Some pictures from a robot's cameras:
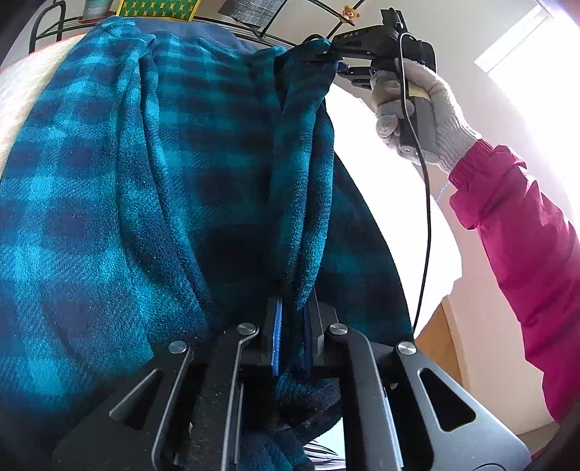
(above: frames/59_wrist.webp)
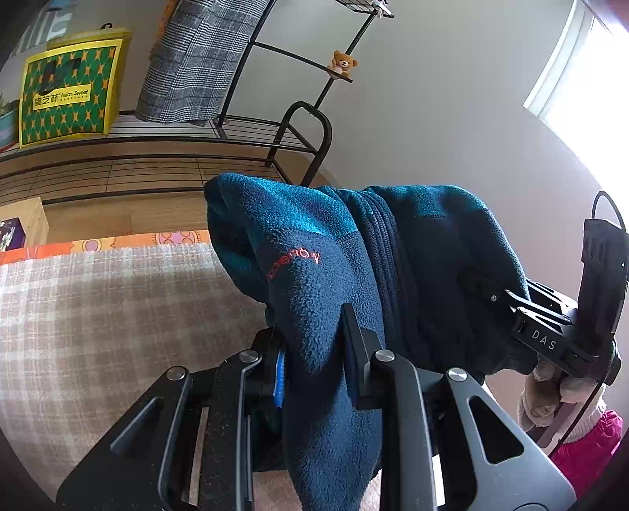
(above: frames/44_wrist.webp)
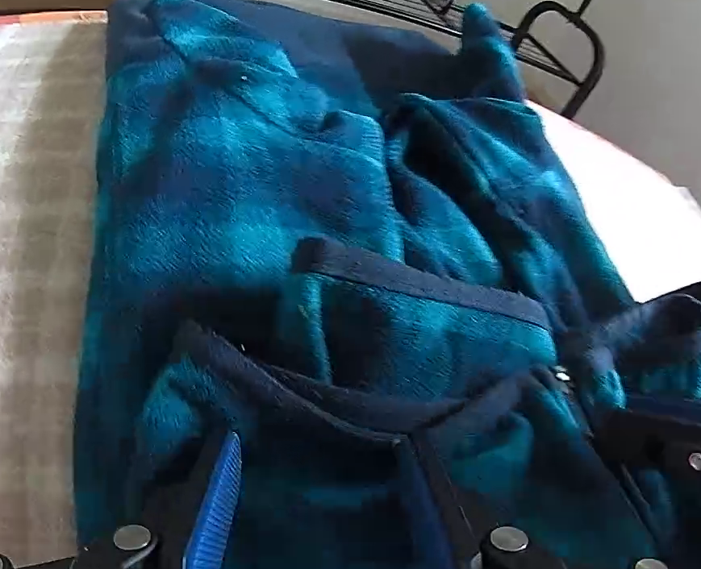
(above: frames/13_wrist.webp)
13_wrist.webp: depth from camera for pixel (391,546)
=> 5.0 in
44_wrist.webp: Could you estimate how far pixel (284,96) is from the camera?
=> 40.5 in
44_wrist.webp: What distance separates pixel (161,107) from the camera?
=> 14.7 in
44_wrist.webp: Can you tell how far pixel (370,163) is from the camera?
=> 43.8 in
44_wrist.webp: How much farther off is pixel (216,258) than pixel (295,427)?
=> 7.6 in
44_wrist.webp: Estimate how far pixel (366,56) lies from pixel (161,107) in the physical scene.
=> 44.5 in
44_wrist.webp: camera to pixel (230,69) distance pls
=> 17.9 in
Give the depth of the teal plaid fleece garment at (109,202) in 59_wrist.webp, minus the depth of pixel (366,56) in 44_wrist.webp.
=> -34.9 in
